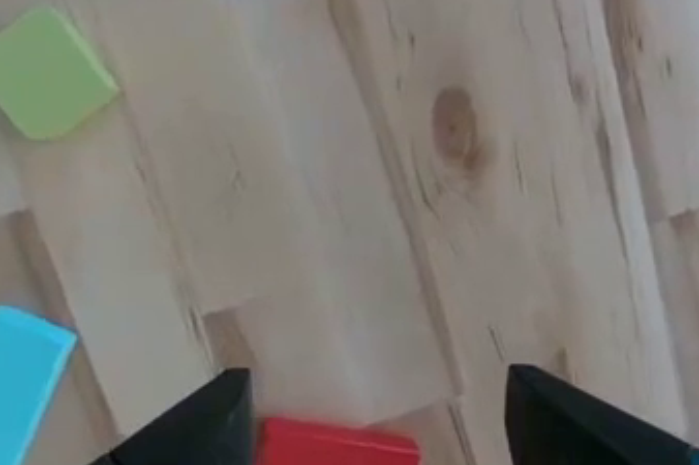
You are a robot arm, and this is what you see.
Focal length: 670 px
### Treated as a south-up map, would the yellow-green cube near column 46, row 73 lie to the south of the light blue bar near column 3, row 397?
Yes.

### Coming at the light blue bar near column 3, row 397 from the side opposite the gripper: is that from the right or left in the image?
Left.

### Would a small move of the gripper to the camera's right take it farther from the yellow-green cube near column 46, row 73?
Yes.

